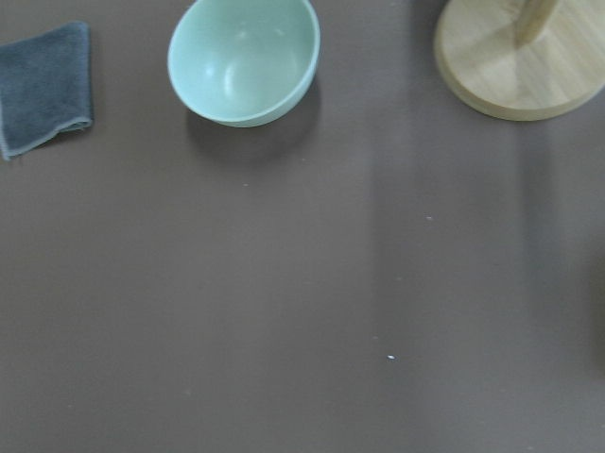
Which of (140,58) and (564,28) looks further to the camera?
(140,58)

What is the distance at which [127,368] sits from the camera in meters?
0.402

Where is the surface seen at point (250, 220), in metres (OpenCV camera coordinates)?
(-0.050, -0.004, 0.403)

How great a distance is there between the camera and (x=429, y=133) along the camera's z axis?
38.3 cm

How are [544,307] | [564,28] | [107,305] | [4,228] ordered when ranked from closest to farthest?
[544,307] < [564,28] < [107,305] < [4,228]

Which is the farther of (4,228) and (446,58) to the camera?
(4,228)

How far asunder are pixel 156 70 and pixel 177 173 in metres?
0.117

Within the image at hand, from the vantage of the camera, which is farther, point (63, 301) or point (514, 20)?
point (63, 301)

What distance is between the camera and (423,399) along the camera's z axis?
0.346 metres

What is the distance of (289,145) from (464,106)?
0.159 meters

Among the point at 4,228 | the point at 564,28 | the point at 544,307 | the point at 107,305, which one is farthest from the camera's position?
the point at 4,228

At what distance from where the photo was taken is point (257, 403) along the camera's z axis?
0.372 meters

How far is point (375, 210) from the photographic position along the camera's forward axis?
0.381m

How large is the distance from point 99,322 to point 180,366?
0.093 metres

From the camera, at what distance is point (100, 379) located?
40.5 centimetres

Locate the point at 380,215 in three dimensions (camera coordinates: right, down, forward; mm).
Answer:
(67, -8, 379)

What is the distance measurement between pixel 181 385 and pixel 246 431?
7.1 cm

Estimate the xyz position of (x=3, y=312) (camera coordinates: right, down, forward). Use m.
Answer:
(-0.303, 0.089, 0.439)

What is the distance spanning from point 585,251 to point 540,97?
12.9 centimetres

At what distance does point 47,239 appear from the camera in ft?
1.457

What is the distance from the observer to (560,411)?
12.80 inches

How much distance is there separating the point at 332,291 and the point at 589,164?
23.3cm

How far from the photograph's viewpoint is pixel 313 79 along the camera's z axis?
1.368 ft
